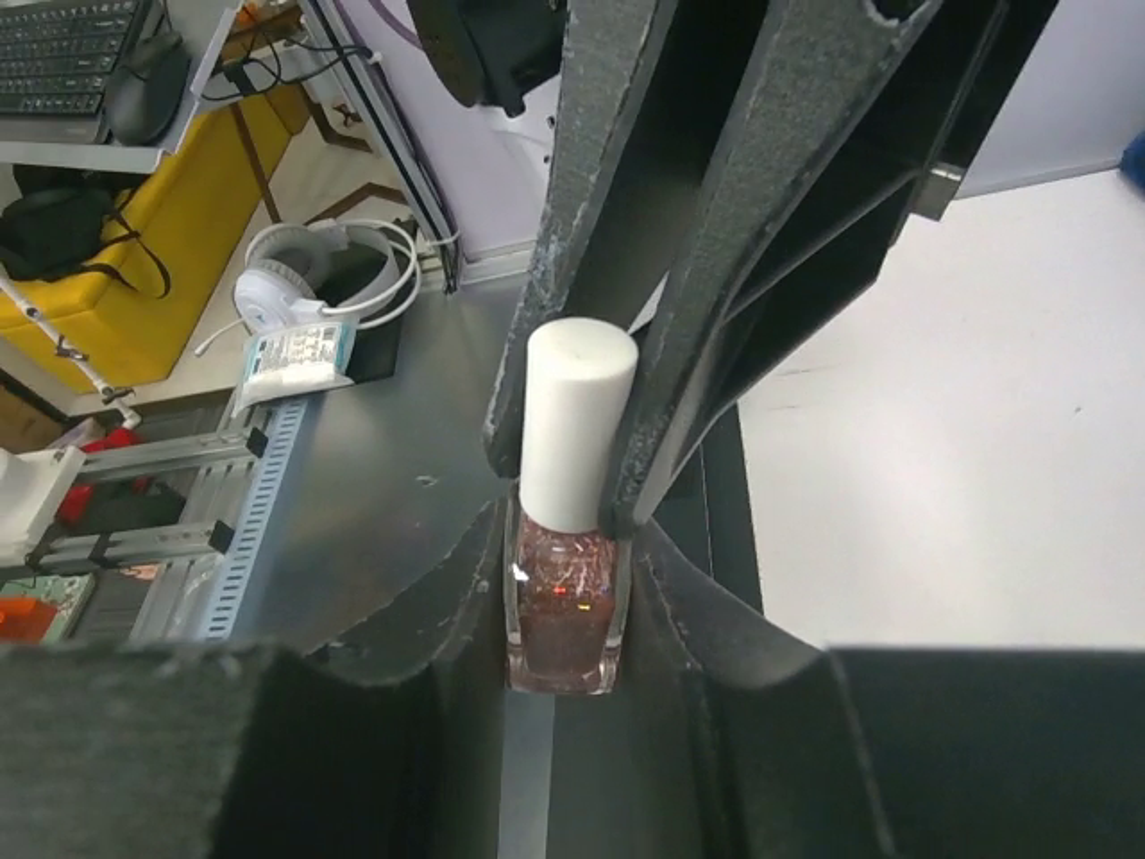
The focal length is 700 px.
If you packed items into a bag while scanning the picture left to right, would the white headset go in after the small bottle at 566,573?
No

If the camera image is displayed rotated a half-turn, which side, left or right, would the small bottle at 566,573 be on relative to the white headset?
Left

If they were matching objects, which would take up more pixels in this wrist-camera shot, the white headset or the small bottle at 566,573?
The small bottle

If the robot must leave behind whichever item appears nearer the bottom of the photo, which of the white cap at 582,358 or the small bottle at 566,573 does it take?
The white cap

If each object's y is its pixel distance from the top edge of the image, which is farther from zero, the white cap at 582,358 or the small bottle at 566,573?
The small bottle

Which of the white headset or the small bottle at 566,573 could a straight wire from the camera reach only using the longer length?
The white headset

